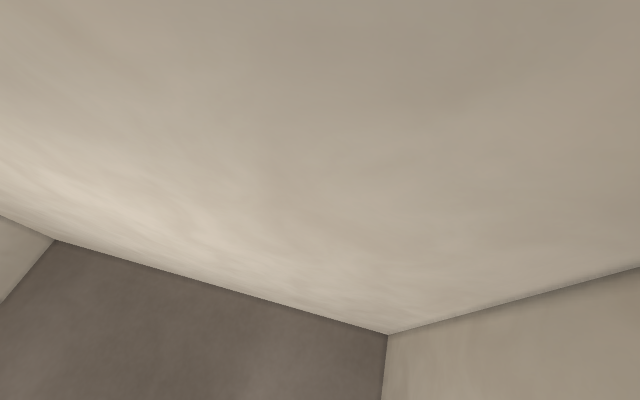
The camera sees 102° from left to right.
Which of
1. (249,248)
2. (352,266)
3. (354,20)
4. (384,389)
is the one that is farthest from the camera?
(384,389)

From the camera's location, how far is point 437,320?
1.334 m

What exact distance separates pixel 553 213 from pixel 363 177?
32.9cm

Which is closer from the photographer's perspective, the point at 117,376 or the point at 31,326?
the point at 117,376

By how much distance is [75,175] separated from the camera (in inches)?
35.58

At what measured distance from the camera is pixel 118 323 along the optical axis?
7.518 ft

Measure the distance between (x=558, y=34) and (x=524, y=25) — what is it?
0.032 meters

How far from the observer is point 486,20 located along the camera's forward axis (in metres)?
0.247

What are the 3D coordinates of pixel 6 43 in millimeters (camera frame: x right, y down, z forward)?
(-532, -266, 441)

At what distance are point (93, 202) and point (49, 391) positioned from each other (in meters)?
2.082

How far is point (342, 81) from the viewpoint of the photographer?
0.339 metres

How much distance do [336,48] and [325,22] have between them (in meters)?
0.030

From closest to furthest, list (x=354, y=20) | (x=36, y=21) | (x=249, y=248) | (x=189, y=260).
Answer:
(x=354, y=20) < (x=36, y=21) < (x=249, y=248) < (x=189, y=260)

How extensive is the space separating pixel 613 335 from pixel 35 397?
342.1cm

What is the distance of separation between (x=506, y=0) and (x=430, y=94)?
10.7 cm

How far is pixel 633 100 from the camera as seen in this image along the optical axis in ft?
0.891

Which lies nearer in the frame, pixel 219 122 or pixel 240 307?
pixel 219 122

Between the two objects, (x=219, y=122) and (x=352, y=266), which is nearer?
(x=219, y=122)

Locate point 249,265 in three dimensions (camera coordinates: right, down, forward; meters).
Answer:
(-0.376, 0.349, 1.385)

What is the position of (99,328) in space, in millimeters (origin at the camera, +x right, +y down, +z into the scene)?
(-1927, 1123, 2269)

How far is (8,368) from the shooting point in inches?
83.15

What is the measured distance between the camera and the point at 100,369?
83.35 inches

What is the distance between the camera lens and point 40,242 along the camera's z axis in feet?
8.399
